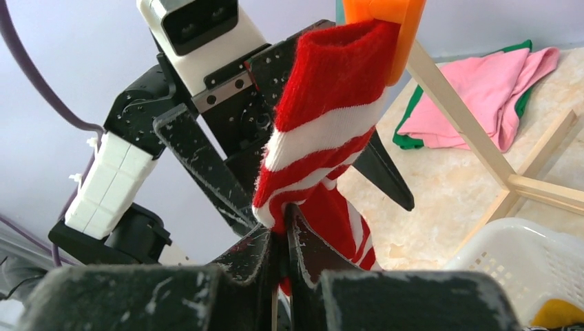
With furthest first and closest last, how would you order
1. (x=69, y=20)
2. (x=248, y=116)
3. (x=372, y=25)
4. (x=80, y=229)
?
(x=69, y=20)
(x=80, y=229)
(x=248, y=116)
(x=372, y=25)

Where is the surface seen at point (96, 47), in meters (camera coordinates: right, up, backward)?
(-0.428, 0.261, -0.644)

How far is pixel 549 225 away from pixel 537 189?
49 mm

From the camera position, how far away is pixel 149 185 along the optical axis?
0.749m

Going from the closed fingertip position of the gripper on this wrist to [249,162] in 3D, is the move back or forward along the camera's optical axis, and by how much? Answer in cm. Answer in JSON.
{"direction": "forward", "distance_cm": 5.8}

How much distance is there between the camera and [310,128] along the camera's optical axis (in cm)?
9.5

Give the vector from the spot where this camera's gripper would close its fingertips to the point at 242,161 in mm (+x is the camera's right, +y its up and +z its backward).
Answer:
(-30, 24, -56)

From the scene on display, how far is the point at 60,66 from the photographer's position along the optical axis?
0.635 meters

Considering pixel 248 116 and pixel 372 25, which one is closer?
pixel 372 25

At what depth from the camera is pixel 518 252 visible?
0.323 m

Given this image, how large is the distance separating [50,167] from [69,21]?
326mm

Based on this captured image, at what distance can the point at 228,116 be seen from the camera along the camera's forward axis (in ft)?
0.655

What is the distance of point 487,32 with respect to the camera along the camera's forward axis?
63.5 cm

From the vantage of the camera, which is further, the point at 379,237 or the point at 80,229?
the point at 379,237

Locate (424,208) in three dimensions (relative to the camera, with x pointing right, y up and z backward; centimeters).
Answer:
(24.3, -7.5, -54.5)

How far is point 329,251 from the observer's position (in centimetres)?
8.7

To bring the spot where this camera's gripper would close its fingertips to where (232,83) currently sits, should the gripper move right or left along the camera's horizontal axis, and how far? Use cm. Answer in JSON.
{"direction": "left", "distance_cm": 3.4}

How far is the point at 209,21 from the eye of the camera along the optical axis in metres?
0.164

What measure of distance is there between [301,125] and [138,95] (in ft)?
0.709

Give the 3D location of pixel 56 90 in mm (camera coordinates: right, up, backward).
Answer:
(-517, 168, -644)

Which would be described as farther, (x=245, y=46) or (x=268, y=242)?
(x=245, y=46)

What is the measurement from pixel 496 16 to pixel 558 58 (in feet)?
0.483

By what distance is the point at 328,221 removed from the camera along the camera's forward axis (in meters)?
0.155

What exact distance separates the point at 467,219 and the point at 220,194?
1.446ft

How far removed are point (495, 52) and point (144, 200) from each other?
0.859 m

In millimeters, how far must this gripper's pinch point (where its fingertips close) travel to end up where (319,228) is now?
21

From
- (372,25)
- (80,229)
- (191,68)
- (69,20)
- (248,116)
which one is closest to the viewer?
(372,25)
